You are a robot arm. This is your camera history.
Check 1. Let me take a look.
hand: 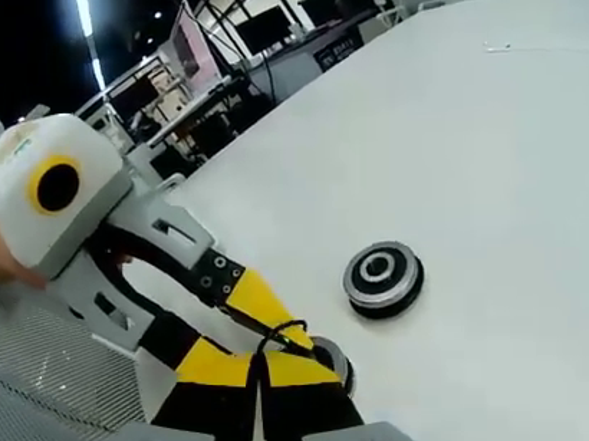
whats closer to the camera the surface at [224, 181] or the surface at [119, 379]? The surface at [119, 379]
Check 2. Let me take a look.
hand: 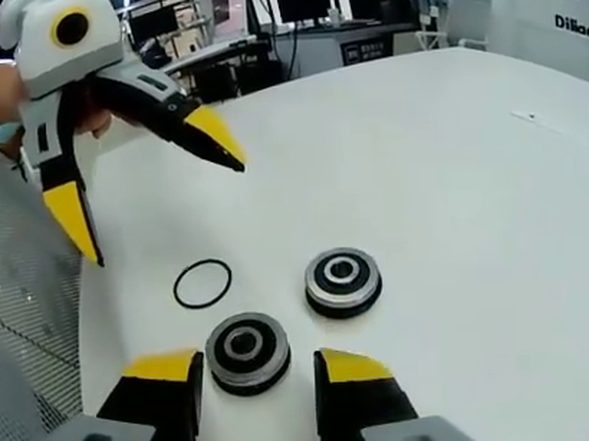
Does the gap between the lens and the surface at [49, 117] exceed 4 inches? Yes
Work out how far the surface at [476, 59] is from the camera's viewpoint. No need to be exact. 27 inches
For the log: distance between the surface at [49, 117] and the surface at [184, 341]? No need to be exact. 7 inches
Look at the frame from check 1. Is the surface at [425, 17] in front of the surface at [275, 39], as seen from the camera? Yes
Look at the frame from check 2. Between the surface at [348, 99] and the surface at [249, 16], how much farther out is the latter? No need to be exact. 5 inches
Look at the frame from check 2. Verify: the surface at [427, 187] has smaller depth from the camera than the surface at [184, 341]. No
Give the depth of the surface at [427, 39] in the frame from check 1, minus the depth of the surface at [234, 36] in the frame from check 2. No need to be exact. -6 inches
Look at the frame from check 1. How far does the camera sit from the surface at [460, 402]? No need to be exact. 4 inches
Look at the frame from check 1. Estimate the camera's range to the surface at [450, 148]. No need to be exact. 9 inches
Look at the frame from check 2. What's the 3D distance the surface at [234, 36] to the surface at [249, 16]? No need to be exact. 4 inches
